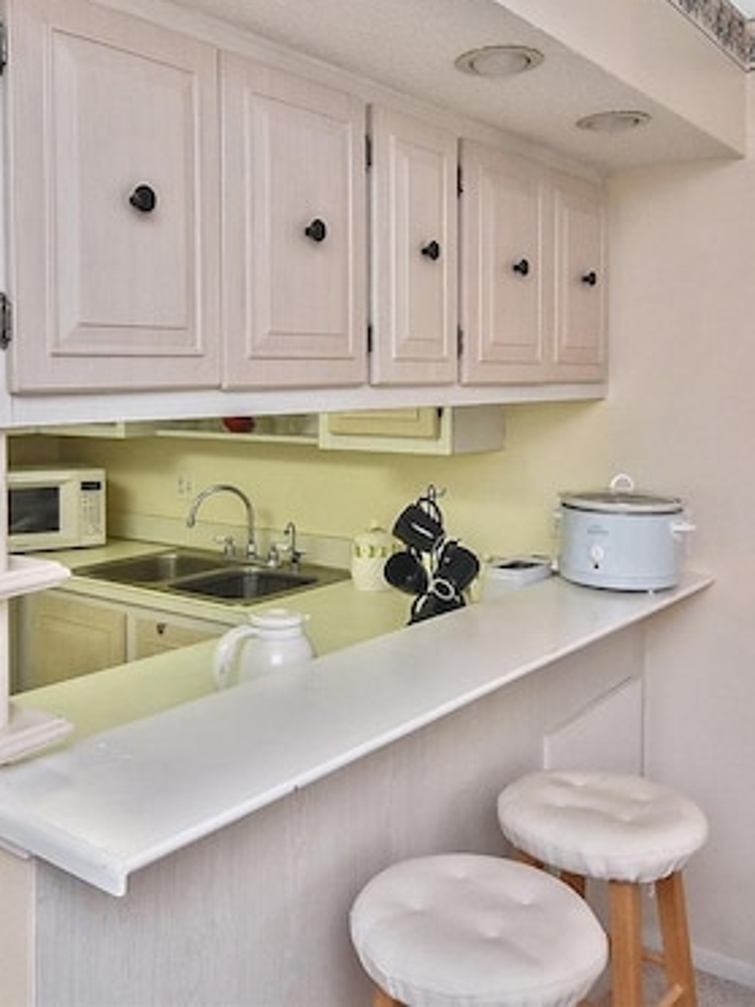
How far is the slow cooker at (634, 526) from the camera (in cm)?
238.7
